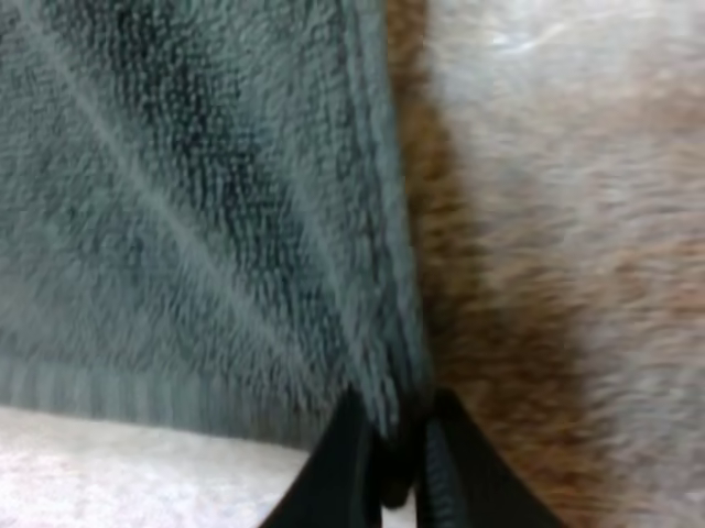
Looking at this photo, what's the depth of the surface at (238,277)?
13.4 cm.

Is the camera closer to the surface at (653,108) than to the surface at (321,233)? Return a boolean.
True

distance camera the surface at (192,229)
13.4 cm.

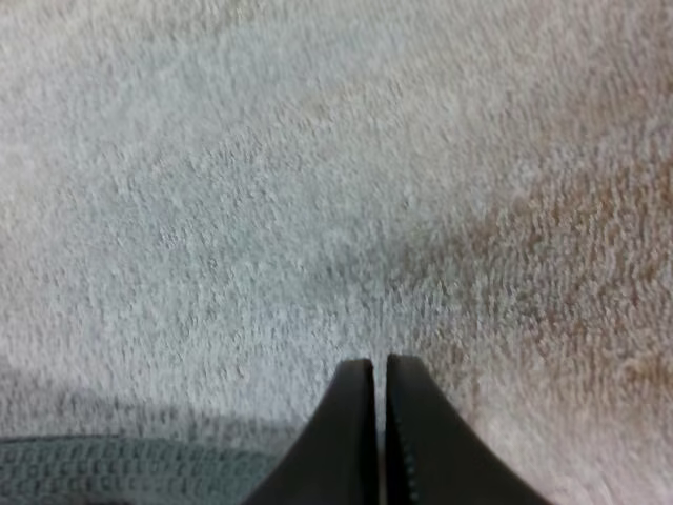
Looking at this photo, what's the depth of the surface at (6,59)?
27.9 cm.

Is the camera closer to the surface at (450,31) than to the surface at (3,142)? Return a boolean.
True

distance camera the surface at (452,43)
19.7 cm.

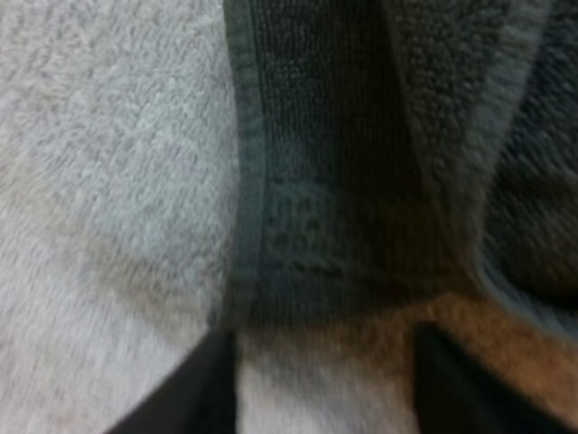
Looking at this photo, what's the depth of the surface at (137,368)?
18.6 cm.

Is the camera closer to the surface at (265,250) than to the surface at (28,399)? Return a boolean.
True

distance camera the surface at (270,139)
13.7 cm.

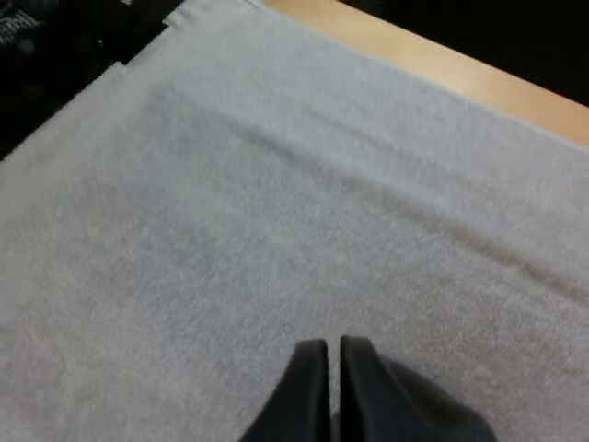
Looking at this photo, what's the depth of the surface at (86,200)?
44.3 cm.

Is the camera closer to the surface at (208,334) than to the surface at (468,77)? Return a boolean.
True

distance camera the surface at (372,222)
42.3 cm.

